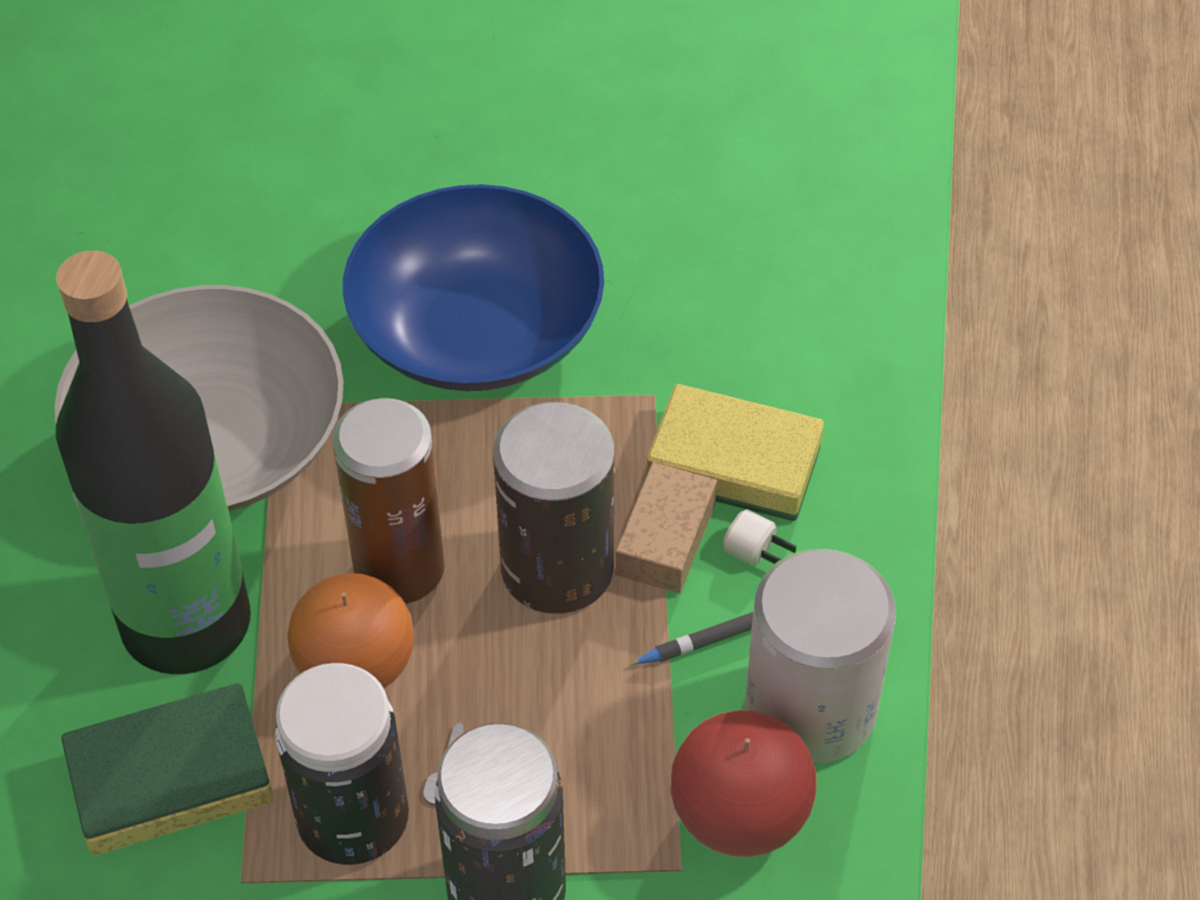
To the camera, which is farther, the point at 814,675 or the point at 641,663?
the point at 641,663

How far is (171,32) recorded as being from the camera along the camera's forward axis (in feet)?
5.233

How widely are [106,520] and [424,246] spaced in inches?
14.22

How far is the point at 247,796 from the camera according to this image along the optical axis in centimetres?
121.3

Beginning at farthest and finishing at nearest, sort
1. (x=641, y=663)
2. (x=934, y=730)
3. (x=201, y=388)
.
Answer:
(x=934, y=730) > (x=201, y=388) > (x=641, y=663)

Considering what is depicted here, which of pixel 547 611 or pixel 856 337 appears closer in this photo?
pixel 547 611

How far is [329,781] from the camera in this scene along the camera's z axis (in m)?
1.126

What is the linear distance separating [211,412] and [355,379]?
0.300 ft

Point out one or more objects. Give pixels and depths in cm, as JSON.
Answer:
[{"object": "jar", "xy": [501, 816], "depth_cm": 107.7}, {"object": "charger", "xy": [753, 539], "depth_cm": 130.8}]

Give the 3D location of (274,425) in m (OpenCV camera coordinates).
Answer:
(-0.199, -0.015, 1.378)

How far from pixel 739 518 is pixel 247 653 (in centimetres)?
29.5

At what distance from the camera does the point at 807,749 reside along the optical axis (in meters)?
1.191

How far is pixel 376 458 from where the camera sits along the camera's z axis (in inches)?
47.29

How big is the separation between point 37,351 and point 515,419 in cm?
36.5

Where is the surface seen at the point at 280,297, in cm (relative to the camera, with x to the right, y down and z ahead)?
(-20.5, -9.8, 144.7)

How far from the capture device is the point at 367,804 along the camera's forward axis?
3.784 feet

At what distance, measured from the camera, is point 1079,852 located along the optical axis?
7.020 feet

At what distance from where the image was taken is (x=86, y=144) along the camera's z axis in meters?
1.530
